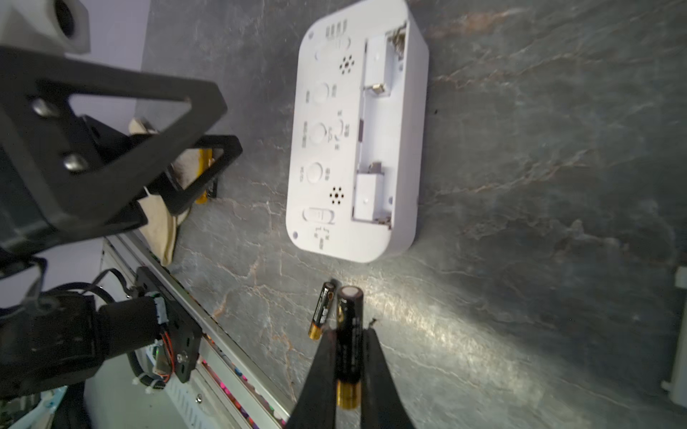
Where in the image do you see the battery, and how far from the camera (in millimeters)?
(349, 308), 87 millimeters

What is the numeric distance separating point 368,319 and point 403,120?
0.130 metres

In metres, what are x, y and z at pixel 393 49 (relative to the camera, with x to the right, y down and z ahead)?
(0.026, -0.080, 0.129)

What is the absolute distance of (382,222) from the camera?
12.7 centimetres

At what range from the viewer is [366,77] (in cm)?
13.3

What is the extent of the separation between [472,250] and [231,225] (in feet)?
0.784

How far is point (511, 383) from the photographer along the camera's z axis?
12.9 cm

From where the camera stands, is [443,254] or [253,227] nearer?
[443,254]

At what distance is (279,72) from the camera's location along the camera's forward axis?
9.35 inches

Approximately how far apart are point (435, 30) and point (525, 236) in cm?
13.2

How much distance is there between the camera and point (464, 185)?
0.477ft

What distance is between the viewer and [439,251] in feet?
0.498

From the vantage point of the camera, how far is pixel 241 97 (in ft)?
0.885

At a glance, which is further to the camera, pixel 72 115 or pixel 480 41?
pixel 480 41

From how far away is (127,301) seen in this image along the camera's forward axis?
312 mm

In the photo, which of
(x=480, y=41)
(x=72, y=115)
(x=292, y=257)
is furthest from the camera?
(x=292, y=257)

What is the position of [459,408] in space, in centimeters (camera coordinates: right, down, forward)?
(6.7, 11.0, 14.2)

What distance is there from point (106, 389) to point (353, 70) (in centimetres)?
67.8
